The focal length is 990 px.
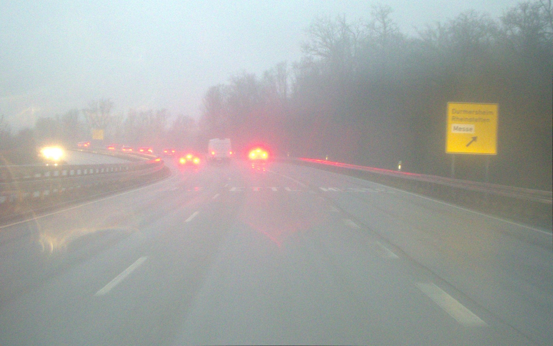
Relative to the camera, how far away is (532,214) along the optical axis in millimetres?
42996

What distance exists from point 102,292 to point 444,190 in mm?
34096

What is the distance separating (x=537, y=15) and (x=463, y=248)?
1056 centimetres

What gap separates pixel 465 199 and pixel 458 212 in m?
0.64

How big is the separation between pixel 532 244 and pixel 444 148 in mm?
5614

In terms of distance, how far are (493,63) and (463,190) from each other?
5.68 metres

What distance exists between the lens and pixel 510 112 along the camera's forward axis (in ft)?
142

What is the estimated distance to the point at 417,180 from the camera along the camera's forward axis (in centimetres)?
4400

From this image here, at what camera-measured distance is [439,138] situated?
4370cm

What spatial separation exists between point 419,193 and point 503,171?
12.3 feet

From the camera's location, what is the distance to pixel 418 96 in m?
43.7

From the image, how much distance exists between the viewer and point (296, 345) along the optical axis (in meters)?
7.76

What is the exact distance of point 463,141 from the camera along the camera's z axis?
43471 mm

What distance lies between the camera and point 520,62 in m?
43.0

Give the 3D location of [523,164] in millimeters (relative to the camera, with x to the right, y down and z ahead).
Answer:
(10901, -208, 43213)

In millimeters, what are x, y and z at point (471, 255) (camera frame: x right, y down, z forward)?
(8690, 3761, 43499)

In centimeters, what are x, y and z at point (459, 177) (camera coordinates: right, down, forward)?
(815, 34, 4357)

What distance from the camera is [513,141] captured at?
43255mm
